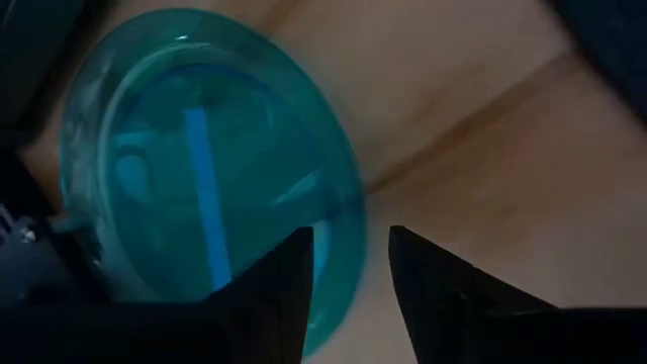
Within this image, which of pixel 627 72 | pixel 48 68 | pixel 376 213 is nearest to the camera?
pixel 627 72

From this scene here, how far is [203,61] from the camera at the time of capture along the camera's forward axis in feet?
0.443

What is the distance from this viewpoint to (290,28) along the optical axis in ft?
0.394

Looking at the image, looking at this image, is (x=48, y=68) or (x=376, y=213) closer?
(x=376, y=213)

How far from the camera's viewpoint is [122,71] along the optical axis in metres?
0.148

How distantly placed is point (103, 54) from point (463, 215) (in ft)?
0.551

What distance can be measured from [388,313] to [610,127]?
0.322 feet

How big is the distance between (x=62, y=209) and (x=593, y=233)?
0.849ft

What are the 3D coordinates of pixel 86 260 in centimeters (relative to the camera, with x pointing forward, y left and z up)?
(18.2, 13.4, -4.2)

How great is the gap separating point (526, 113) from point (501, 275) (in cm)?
5.5

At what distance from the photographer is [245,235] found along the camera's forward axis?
14.9cm

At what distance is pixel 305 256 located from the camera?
0.085 m

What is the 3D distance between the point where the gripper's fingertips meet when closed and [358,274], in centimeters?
3.0

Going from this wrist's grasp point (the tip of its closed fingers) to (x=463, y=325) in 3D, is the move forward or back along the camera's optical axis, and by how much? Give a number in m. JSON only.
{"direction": "back", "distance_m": 0.048}

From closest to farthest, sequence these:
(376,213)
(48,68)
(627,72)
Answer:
1. (627,72)
2. (376,213)
3. (48,68)

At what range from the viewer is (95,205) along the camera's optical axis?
0.172m

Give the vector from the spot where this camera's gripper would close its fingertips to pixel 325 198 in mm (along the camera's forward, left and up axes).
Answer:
(21, 10, 14)

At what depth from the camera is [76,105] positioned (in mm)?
161

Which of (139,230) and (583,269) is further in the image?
(139,230)

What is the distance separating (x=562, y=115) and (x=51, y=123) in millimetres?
240

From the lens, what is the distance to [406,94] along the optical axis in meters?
0.111

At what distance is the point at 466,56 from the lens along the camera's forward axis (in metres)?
0.102

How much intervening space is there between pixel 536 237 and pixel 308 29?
0.347 feet

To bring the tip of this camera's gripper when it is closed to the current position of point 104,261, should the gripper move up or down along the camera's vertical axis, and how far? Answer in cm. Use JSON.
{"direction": "down", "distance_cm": 2.3}

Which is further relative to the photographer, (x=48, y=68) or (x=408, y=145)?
(x=48, y=68)

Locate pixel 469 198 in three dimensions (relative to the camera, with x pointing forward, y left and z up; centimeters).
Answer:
(11.2, -4.9, -0.5)

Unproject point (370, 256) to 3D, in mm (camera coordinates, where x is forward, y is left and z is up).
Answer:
(131, -18, -28)
